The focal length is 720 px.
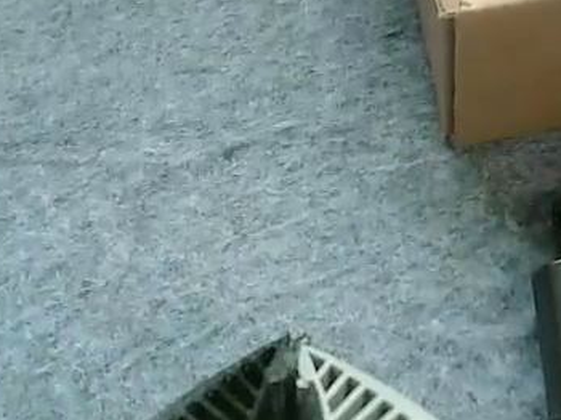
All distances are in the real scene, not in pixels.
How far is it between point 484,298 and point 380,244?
1.16 inches

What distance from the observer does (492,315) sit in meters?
0.17

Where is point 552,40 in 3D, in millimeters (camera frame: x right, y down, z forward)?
(57, -36, 151)

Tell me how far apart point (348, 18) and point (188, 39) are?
50 millimetres

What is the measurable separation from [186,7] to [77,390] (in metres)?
0.12

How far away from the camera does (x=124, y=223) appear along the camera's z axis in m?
0.20

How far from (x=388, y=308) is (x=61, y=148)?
0.11 metres

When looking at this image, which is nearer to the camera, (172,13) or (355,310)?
(355,310)

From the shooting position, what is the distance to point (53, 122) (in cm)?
22.7

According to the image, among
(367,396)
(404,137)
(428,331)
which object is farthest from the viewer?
(404,137)

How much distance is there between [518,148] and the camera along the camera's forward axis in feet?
0.61

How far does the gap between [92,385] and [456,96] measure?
11.5 centimetres

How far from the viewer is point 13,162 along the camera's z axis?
22.4 centimetres

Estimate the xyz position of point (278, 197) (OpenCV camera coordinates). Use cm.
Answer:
(-0.1, -0.3, 19.6)

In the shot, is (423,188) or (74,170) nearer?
(423,188)

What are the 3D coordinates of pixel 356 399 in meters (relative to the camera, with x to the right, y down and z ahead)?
(0.012, 0.029, 0.110)

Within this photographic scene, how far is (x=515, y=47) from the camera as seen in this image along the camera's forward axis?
0.15 m

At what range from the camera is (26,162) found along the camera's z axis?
0.22 metres

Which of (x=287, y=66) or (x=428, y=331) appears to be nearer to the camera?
(x=428, y=331)

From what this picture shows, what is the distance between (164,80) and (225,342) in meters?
0.09

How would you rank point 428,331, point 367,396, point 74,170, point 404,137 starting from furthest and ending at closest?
1. point 74,170
2. point 404,137
3. point 428,331
4. point 367,396

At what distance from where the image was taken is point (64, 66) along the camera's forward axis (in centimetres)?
23.5

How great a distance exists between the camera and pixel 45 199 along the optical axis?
0.21 meters
